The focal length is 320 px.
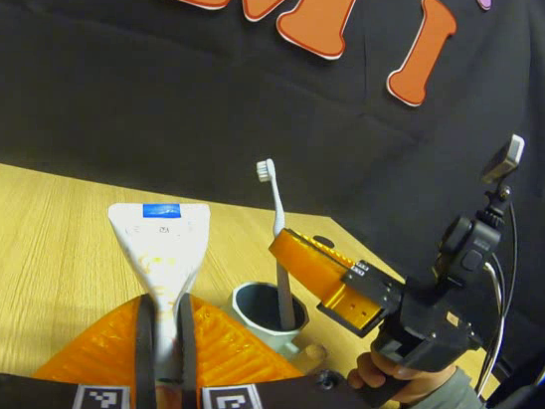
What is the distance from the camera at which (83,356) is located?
79 millimetres

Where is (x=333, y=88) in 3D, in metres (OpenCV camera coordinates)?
(0.142, -0.263, 0.621)

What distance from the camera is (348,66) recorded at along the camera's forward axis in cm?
60.4

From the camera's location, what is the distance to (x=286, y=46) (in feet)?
1.725

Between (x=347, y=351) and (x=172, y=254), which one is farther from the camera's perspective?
(x=347, y=351)

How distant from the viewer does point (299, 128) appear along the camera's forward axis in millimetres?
654

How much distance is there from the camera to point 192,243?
132mm

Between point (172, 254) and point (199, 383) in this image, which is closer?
point (199, 383)

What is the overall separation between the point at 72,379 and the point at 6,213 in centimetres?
43.6

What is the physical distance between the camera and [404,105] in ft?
2.395

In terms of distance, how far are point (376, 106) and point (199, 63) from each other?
430 millimetres

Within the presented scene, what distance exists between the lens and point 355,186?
836 millimetres

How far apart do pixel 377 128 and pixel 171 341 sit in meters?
0.747

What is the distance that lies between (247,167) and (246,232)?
0.158 meters

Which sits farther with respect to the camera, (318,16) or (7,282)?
(318,16)

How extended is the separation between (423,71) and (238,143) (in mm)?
531

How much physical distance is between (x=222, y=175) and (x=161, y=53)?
315 mm

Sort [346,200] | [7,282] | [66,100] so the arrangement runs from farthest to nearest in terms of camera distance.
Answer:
[346,200], [66,100], [7,282]

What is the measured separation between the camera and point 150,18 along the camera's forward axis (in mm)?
394

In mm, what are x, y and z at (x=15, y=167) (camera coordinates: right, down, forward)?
(-483, -68, 457)

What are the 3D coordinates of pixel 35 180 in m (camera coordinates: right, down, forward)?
(-0.424, -0.039, 0.458)

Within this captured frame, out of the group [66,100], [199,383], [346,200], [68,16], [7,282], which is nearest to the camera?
[199,383]

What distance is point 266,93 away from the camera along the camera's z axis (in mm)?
575
